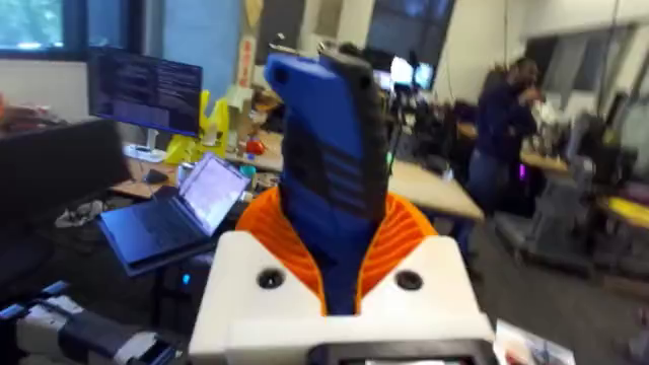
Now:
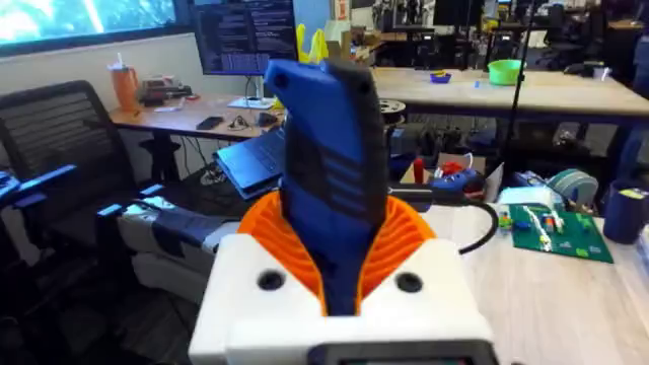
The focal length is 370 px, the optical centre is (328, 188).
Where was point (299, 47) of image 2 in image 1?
[201, 110]
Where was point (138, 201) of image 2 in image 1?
[41, 301]
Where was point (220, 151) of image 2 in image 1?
[103, 214]
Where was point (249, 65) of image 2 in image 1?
[145, 117]
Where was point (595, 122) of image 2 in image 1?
[439, 217]
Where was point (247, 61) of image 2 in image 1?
[144, 113]
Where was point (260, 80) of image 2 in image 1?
[152, 133]
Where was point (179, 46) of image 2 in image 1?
[63, 76]
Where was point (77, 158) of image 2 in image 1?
out of view
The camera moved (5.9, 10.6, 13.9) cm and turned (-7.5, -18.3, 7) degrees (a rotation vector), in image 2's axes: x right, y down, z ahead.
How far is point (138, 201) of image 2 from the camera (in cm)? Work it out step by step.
Same point in image 1: (41, 301)
Lens distortion: small
Without the rotation = (41, 301) rotated by (7.5, 18.3, -7) degrees = (212, 258)
Parallax in x = 212 − 138 = 74 px
Pixels from centre = 212 − 328 = -116 px
Depth = (focal length × move right − pixels from centre × move ahead) ÷ parallax = (370 × 5.9 − (-116) × 13.9) ÷ 74 = (2183 − (-1612.4)) ÷ 74 = 3795.4 ÷ 74 = 51.3 cm
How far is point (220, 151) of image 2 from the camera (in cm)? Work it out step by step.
Same point in image 1: (103, 214)
Lens distortion: small
Without the rotation = (103, 214) rotated by (7.5, 18.3, -7) degrees = (244, 182)
Parallax in y = 182 − 151 = 31 px
Pixels from centre = 182 − 188 = -6 px
Depth = (focal length × move down − pixels from centre × move ahead) ÷ parallax = (370 × 10.6 − (-6) × 13.9) ÷ 31 = (3922 − (-83.4)) ÷ 31 = 4005.4 ÷ 31 = 129.2 cm
